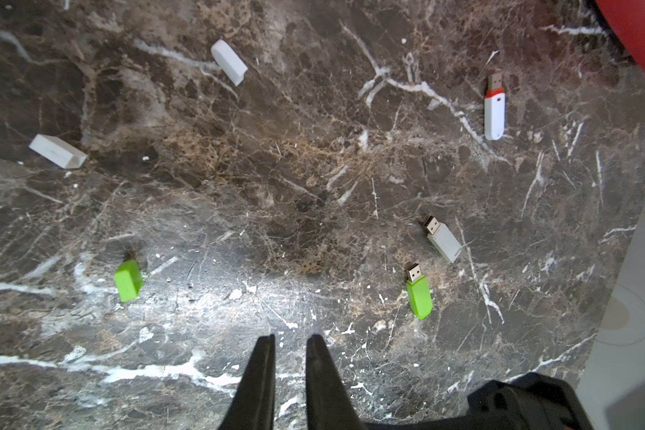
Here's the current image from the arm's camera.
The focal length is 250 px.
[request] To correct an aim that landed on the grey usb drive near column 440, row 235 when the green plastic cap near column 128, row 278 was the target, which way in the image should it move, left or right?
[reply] left
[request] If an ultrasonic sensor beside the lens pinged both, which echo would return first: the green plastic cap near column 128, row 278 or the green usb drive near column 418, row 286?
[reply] the green plastic cap
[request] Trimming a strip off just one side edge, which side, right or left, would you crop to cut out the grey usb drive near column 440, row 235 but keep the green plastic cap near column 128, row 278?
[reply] right
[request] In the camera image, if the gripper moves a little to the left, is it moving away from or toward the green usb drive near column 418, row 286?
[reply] away from
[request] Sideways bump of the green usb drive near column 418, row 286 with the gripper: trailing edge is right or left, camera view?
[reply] left
